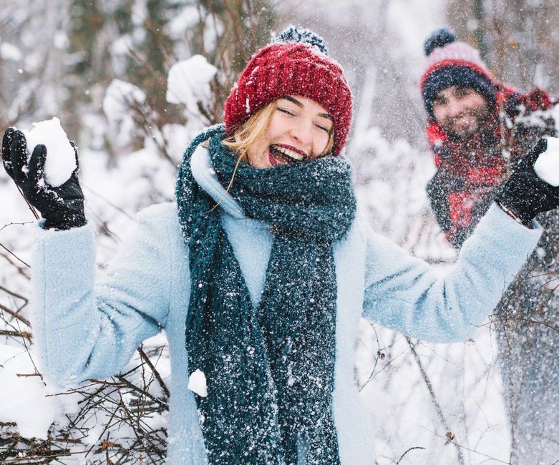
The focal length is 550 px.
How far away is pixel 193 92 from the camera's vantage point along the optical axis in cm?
248

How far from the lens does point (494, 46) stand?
265cm

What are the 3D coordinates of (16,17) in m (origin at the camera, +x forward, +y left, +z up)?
(9.68, 4.50, 3.69)

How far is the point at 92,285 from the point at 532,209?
104 centimetres

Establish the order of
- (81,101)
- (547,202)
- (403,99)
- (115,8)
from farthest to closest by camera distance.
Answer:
(81,101) → (115,8) → (403,99) → (547,202)

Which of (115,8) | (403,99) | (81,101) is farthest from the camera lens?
(81,101)

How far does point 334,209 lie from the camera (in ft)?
4.75

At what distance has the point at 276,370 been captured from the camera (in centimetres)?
133

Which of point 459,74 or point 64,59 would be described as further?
point 64,59

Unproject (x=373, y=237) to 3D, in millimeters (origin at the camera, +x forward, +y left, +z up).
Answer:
(1620, -278, -14)

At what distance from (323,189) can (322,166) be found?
2.4 inches

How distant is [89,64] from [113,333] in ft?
7.23

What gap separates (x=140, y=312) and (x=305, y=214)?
0.46 m

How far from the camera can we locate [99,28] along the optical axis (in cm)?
484

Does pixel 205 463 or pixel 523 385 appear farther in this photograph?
pixel 523 385

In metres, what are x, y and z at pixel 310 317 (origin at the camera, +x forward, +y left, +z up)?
(1.37, -0.08, -0.21)

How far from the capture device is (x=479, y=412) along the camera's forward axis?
249cm

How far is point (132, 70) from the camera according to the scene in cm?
599

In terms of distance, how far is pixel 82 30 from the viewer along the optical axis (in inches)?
408

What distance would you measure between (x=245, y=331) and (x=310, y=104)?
67 centimetres

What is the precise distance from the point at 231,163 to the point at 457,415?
70.5 inches

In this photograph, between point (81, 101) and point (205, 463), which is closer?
point (205, 463)

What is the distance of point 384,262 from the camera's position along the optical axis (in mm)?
1574
